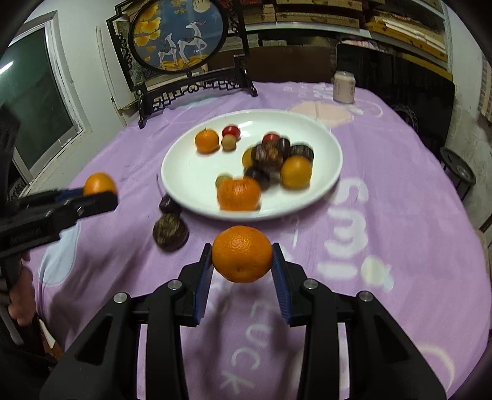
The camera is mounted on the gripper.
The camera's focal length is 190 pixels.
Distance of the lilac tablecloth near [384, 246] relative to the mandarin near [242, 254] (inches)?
6.3 inches

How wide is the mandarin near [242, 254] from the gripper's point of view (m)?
0.036 meters

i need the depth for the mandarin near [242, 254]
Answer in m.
0.103 meters

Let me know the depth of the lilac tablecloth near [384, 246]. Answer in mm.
155 millimeters

